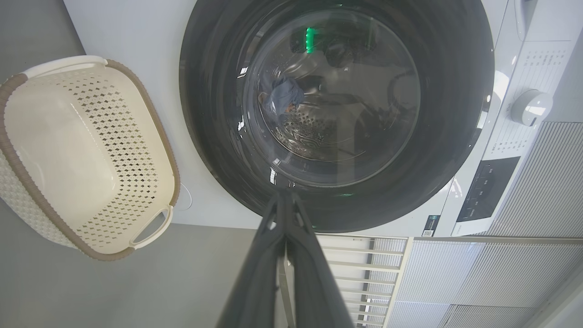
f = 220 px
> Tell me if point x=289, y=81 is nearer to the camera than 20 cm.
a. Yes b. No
b
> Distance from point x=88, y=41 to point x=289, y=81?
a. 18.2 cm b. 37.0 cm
b
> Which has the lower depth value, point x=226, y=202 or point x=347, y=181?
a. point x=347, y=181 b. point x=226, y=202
a
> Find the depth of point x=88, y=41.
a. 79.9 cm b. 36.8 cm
b
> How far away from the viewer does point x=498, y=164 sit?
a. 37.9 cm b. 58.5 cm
a
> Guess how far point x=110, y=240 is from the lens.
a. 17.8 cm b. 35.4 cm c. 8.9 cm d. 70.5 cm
b
